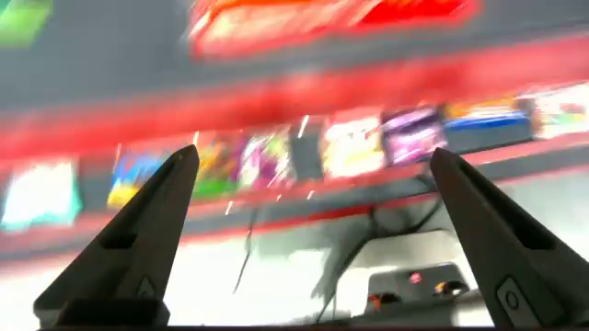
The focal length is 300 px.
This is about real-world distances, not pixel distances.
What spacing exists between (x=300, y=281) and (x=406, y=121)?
25.35 inches

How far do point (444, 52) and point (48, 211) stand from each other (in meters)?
0.68

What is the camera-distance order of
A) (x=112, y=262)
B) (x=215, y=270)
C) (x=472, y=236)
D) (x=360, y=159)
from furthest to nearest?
(x=215, y=270) > (x=360, y=159) > (x=472, y=236) > (x=112, y=262)

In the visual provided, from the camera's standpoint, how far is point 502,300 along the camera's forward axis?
8.3cm

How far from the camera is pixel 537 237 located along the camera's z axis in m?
0.08

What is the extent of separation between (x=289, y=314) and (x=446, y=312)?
787 millimetres

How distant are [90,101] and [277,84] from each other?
0.383 feet

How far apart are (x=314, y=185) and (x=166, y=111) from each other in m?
0.44

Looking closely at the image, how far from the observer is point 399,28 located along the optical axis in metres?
0.20

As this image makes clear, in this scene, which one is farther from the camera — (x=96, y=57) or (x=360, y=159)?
(x=360, y=159)

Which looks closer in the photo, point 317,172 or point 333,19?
point 333,19

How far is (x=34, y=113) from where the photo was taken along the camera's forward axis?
0.609 feet

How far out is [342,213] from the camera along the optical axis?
98.1 centimetres

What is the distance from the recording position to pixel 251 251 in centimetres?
99.5

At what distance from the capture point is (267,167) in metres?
0.58

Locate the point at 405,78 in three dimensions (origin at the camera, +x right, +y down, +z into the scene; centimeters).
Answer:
(7.1, -6.1, 19.5)

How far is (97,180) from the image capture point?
59.4 cm

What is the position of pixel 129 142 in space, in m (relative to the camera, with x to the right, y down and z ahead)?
(-0.113, -0.021, 0.205)

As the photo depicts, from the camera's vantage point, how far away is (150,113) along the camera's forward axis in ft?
0.62

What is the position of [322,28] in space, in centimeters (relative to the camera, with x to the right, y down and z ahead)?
(1.7, -9.1, 19.0)

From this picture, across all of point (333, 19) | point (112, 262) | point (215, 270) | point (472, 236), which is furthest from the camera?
point (215, 270)
